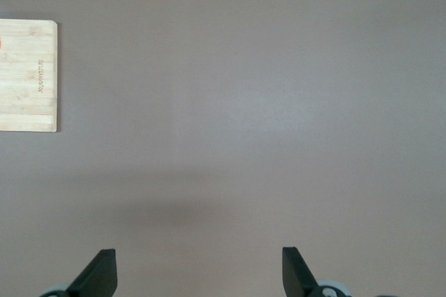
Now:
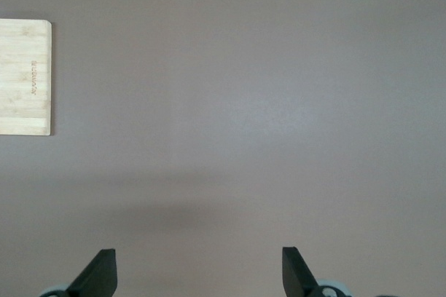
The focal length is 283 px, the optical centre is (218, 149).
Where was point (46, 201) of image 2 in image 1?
[52, 195]
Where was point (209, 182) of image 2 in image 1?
[209, 177]
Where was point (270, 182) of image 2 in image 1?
[268, 177]
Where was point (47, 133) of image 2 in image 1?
[54, 130]
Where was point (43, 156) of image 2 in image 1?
[49, 151]
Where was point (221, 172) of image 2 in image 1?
[221, 168]
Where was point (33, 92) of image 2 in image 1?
[40, 90]
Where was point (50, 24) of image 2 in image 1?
[56, 24]
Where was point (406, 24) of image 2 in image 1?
[399, 25]
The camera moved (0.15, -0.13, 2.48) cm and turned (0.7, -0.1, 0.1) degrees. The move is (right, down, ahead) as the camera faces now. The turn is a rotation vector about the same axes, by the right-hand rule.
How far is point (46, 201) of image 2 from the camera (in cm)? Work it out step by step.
Match in image 1: (52, 195)
Lens distortion: small
With the camera's turn undone = (52, 195) rotated by (-0.7, 0.1, -0.1) degrees = (52, 199)
Disparity in x = 52 - 46 = 6 px, too small to triangulate
Depth: about 60.9 cm
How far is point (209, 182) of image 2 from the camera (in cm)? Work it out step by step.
Match in image 1: (209, 177)
Lens distortion: small
With the camera's turn undone = (209, 177) rotated by (-0.7, 0.1, -0.1) degrees = (210, 181)
Disparity in x = 210 - 209 = 1 px, too small to triangulate
Depth: about 60.0 cm
